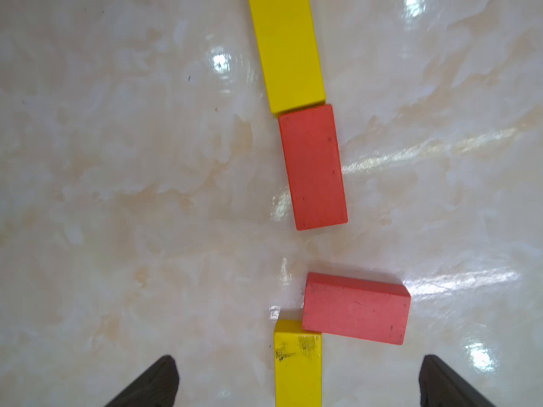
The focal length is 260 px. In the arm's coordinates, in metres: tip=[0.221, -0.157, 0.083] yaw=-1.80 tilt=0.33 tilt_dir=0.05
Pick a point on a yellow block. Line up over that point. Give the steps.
Yellow block: at (299, 345)
Where the gripper would land: (310, 297)
Offset right in the picture ≈ -0.007 m
Offset up in the picture ≈ -0.029 m
Picture right, in the arm's axes = (cos(yaw), sin(yaw)) = (cos(-1.80), sin(-1.80)) = (-0.227, -0.974)
Picture up, in the arm's axes = (-sin(yaw), cos(yaw)) = (0.974, -0.227)
Move = offset right * picture right + offset up * picture up = -0.007 * (-0.227, -0.974) + (-0.029) * (0.974, -0.227) = (-0.027, 0.013) m
New position = tip + move = (0.221, -0.157) + (-0.027, 0.013) = (0.194, -0.144) m
Length of the move = sqrt((-0.027)^2 + 0.013^2) = 0.030 m
Lined up to begin with (within 0.02 m)? 0.030 >= 0.02, so no
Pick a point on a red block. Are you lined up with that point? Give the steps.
Red block: at (359, 308)
Where the gripper would land: (310, 297)
Offset right in the picture ≈ 0.029 m
Offset up in the picture ≈ -0.006 m
Picture right, in the arm's axes = (cos(yaw), sin(yaw)) = (cos(-1.80), sin(-1.80)) = (-0.227, -0.974)
Picture up, in the arm's axes = (-sin(yaw), cos(yaw)) = (0.974, -0.227)
Move = offset right * picture right + offset up * picture up = 0.029 * (-0.227, -0.974) + (-0.006) * (0.974, -0.227) = (-0.012, -0.027) m
New position = tip + move = (0.221, -0.157) + (-0.012, -0.027) = (0.209, -0.184) m
Length of the move = sqrt((-0.012)^2 + (-0.027)^2) = 0.030 m
Lined up (within 0.02 m)? 0.030 >= 0.02, so no
